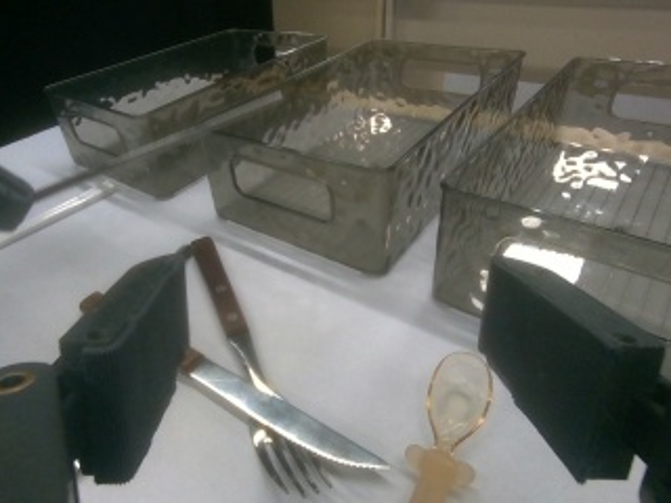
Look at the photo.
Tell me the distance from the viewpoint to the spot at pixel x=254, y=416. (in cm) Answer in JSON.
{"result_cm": 21.0}
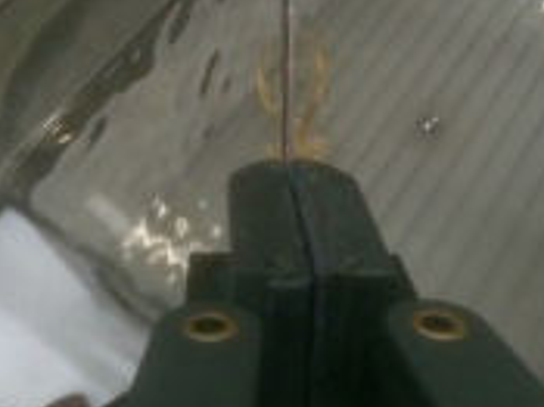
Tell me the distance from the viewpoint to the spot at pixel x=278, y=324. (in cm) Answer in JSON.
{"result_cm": 7.7}
